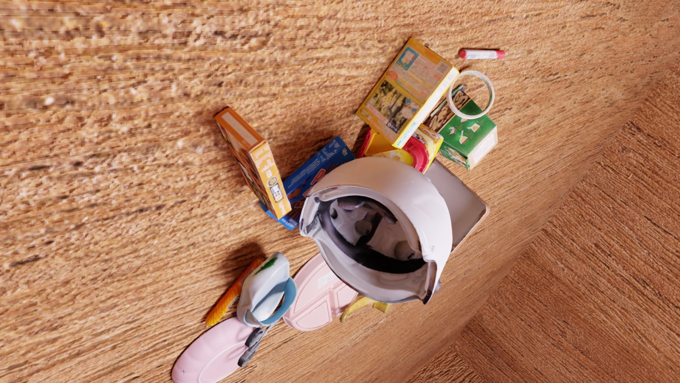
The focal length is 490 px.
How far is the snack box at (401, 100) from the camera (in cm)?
71.8
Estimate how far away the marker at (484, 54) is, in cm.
87.7
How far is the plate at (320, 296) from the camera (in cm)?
105.4
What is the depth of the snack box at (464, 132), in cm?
93.9
